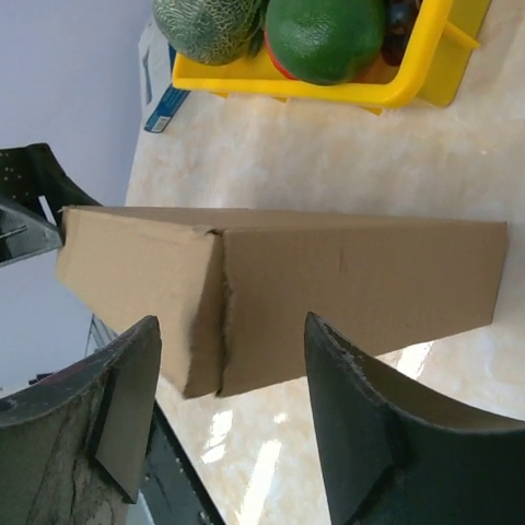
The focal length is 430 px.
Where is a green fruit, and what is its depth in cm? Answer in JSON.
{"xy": [323, 41], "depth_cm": 24.4}
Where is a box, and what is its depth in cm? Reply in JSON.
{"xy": [230, 279], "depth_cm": 14.3}
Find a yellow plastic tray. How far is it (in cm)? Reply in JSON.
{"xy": [430, 73], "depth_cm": 25.6}
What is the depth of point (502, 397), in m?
0.24
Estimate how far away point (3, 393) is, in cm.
91.1
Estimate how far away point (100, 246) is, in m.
0.25
